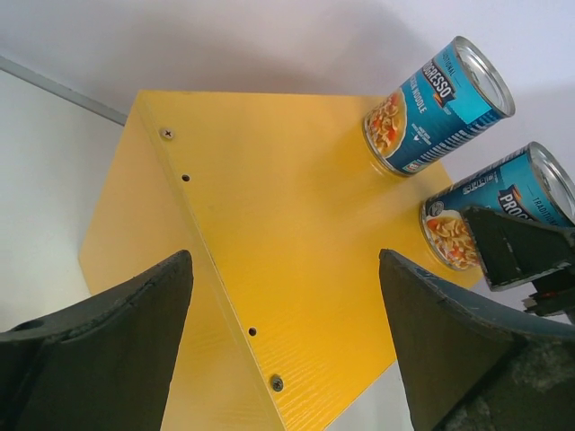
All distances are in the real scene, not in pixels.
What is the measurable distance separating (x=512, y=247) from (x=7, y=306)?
21.22 inches

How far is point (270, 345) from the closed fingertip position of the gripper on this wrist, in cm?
8.0

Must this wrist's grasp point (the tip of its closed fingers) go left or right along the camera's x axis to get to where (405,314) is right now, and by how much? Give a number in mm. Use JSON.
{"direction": "right", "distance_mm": 41}

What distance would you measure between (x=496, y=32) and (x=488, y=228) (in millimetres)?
319

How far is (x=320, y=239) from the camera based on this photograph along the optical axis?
264mm

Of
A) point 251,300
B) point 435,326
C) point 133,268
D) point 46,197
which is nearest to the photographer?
point 435,326

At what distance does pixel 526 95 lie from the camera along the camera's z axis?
1.725 ft

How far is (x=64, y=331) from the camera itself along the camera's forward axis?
0.069m

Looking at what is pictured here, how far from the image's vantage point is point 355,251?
0.281 meters

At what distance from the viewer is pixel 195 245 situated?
0.217m

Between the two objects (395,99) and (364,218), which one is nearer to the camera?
(364,218)

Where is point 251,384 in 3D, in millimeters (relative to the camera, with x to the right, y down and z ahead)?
(-23, 100, 205)

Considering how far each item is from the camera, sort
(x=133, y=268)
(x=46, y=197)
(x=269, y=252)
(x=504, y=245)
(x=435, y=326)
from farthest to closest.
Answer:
(x=46, y=197) > (x=133, y=268) > (x=504, y=245) > (x=269, y=252) > (x=435, y=326)

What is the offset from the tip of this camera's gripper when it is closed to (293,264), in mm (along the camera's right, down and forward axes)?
(4, 15, 90)

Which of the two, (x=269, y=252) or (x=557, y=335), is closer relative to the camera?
(x=557, y=335)

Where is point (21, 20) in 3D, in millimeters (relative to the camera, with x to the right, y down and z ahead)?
(-382, -278, 493)

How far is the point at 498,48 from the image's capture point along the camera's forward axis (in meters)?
0.468

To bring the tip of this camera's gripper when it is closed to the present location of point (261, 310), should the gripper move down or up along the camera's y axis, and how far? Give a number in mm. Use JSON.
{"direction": "down", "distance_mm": 38}

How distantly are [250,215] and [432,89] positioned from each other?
19.7cm

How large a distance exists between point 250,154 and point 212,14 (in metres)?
0.310

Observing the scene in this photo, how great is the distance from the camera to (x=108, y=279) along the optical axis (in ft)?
1.265

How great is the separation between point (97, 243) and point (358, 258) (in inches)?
11.32

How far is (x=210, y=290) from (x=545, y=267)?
234mm

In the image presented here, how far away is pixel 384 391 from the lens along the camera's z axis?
2.247ft

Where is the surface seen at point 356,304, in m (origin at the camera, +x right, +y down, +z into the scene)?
(0.049, 0.065, 0.258)

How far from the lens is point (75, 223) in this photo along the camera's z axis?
0.498m

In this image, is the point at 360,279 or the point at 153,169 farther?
the point at 360,279
